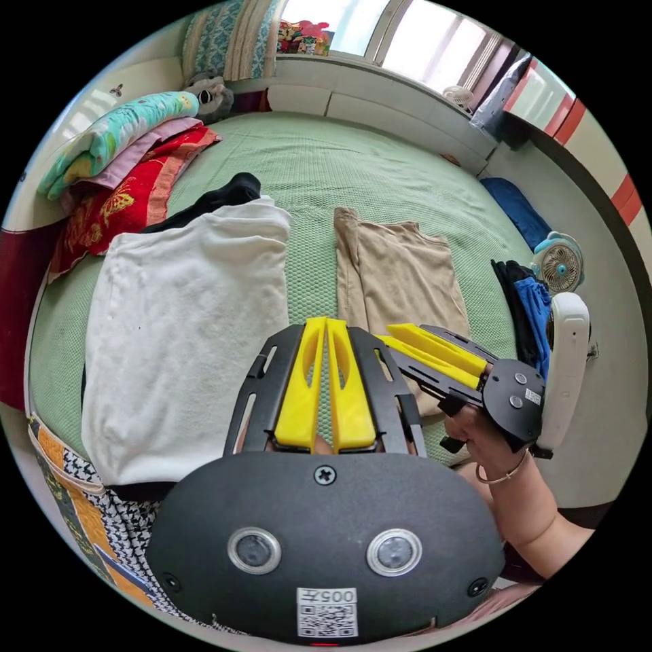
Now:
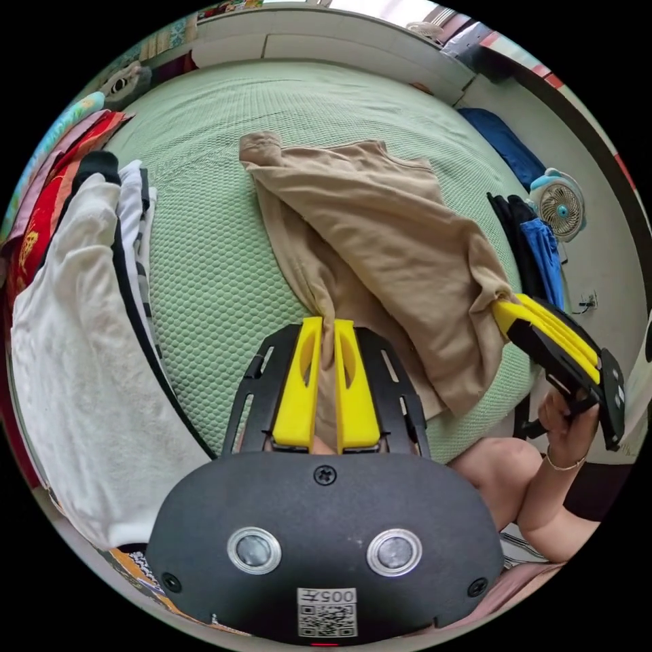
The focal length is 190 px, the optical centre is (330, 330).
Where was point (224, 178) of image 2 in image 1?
[319, 231]
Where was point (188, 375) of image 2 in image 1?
hidden
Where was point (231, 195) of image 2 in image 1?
[324, 243]
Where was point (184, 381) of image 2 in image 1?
hidden
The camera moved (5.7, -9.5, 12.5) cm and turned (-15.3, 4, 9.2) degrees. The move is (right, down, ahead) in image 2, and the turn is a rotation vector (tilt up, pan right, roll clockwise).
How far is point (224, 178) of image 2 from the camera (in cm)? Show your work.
Match in image 1: (319, 231)
Lens distortion: too large to triangulate
Depth by eye ≈ 19.1 cm
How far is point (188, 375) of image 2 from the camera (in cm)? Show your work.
Match in image 1: hidden, so can't triangulate
Depth by eye ≈ 16.9 cm
